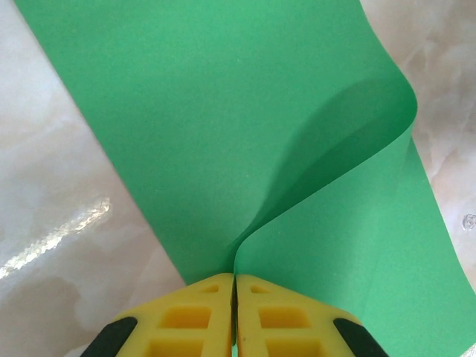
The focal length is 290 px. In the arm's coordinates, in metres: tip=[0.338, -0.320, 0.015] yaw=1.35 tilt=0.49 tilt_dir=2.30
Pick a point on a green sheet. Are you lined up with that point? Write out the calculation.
Green sheet: at (251, 120)
Where the gripper would land: (235, 287)
Error right in the picture ~ 0.004 m
Error up in the picture ~ 0.053 m
Picture right, in the arm's axes = (cos(yaw), sin(yaw)) = (cos(1.35), sin(1.35)) = (0.219, 0.976)
Picture up, in the arm's axes = (-sin(yaw), cos(yaw)) = (-0.976, 0.219)
Move = error right * picture right + error up * picture up = 0.004 * (0.219, 0.976) + 0.053 * (-0.976, 0.219) = (-0.051, 0.016) m
Goal = tip + move = (0.338, -0.320) + (-0.051, 0.016) = (0.287, -0.304) m
Distance to move = sqrt((-0.051)**2 + 0.016**2) = 0.053 m
Lined up (within 0.02 m)? 0.053 >= 0.02, so no
